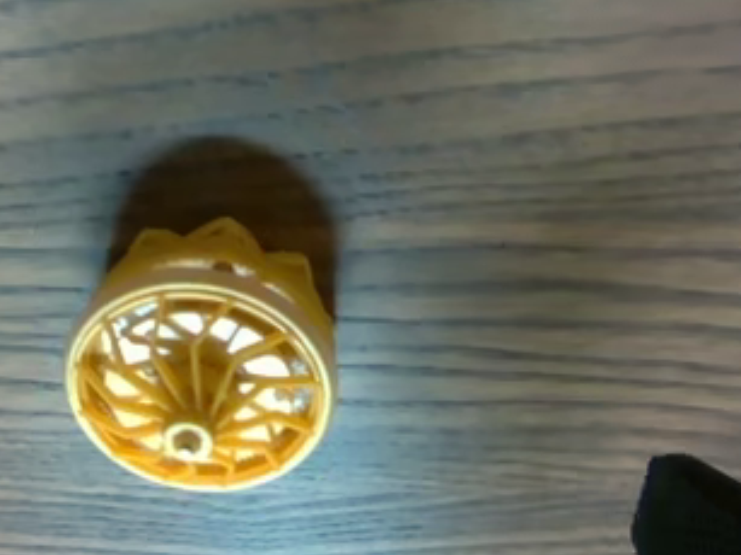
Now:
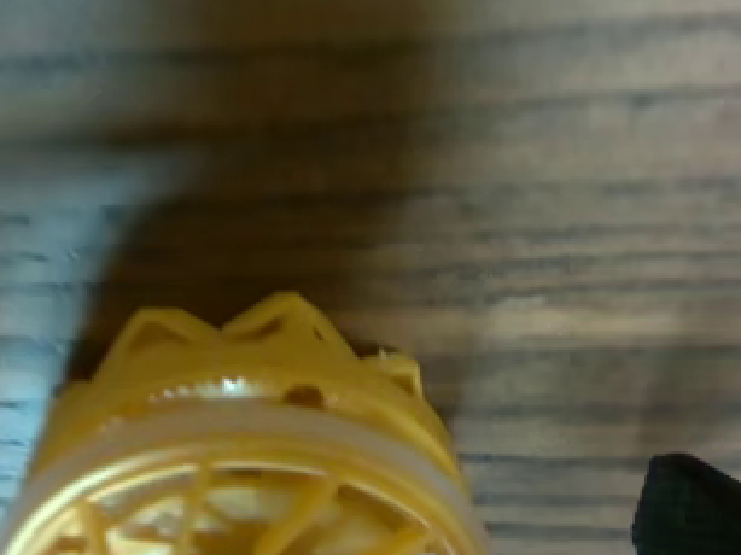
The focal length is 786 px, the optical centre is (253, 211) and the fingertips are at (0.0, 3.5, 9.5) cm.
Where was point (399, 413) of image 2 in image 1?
[275, 277]
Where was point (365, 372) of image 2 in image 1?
[263, 259]
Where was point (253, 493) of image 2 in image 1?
[190, 315]
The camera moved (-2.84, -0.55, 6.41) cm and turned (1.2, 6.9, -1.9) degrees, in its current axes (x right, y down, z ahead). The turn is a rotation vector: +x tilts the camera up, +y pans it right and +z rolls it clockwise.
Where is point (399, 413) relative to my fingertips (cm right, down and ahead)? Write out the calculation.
In image 1: (275, 277)
Lens distortion: small
With the camera's turn undone = (275, 277) rotated by (-1.2, -6.9, 1.9) degrees = (178, 293)
Shift in x = 178 − 399 = -221 px
Pixels from centre = 178 − 253 = -75 px
Depth = (focal length × move right − pixels from centre × move ahead) / shift = (786 × (-2.84) − (-75) × 6.41) / (-221) = (-2232.24 − (-480.75)) / (-221) = -1751.49 / (-221) = 7.9 cm
Right of the camera = (x − centre x) × depth / focal length = (399 − 253) × 7.9 / 786 = 1.5 cm
Down from the camera = (y − centre y) × depth / focal length = (413 − 211) × 7.9 / 786 = 2.0 cm
Offset = (right, down, depth) − fingertips = (1.5, 2.0, 7.9) − (0.0, 3.5, 9.5) = (1.5, -1.5, -1.6) cm
Between the fingers? no
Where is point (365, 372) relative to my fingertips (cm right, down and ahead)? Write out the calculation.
In image 1: (263, 259)
Lens distortion: small
With the camera's turn undone = (263, 259) rotated by (-1.2, -6.9, 1.9) degrees = (166, 275)
Shift in x = 166 − 365 = -199 px
Pixels from centre = 166 − 253 = -87 px
Depth = (focal length × move right − pixels from centre × move ahead) / shift = (786 × (-2.84) − (-87) × 6.41) / (-199) = (-2232.24 − (-557.67)) / (-199) = -1674.57 / (-199) = 8.4 cm
Right of the camera = (x − centre x) × depth / focal length = (365 − 253) × 8.4 / 786 = 1.2 cm
Down from the camera = (y − centre y) × depth / focal length = (372 − 211) × 8.4 / 786 = 1.7 cm
Offset = (right, down, depth) − fingertips = (1.2, 1.7, 8.4) − (0.0, 3.5, 9.5) = (1.2, -1.8, -1.1) cm
Between the fingers? no
